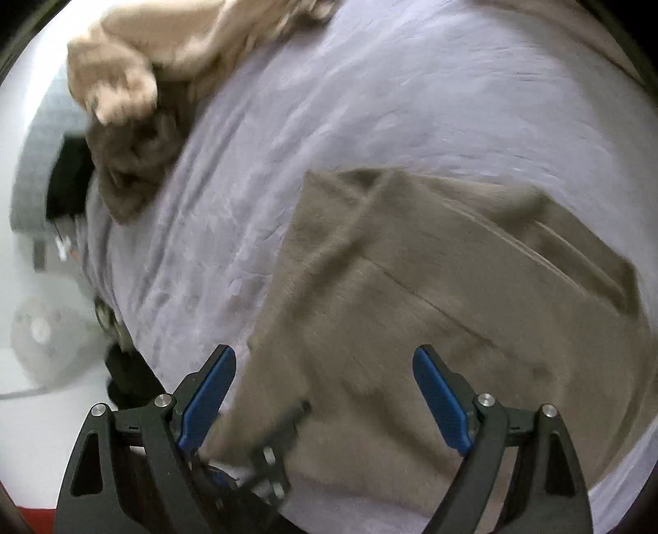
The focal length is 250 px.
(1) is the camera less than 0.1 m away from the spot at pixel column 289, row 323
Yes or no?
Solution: no
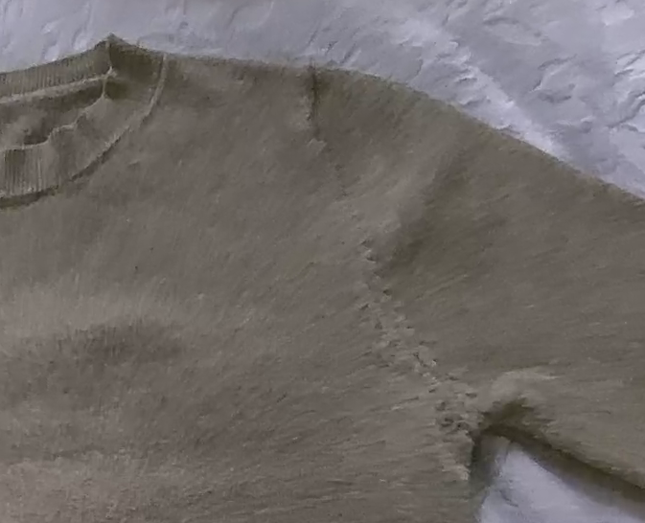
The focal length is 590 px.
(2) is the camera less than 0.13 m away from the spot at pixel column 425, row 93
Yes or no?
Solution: no
